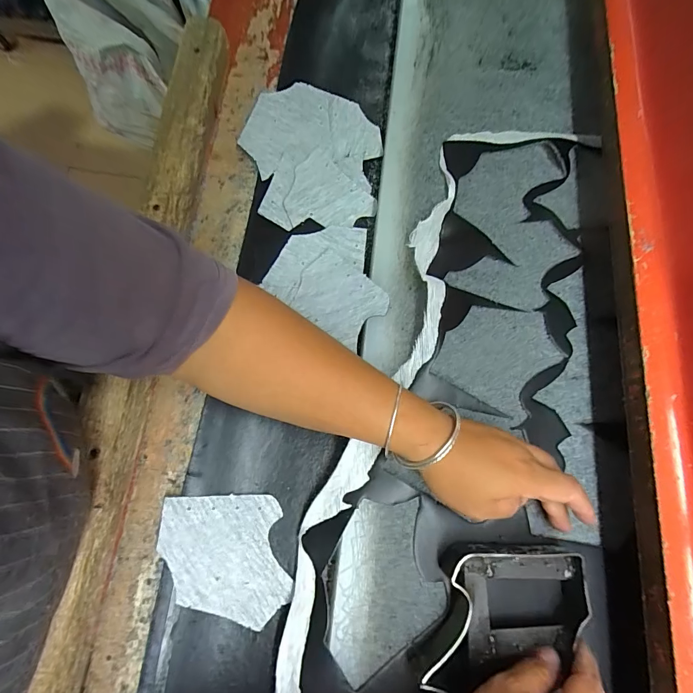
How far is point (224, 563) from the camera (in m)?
0.326
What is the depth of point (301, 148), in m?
0.433
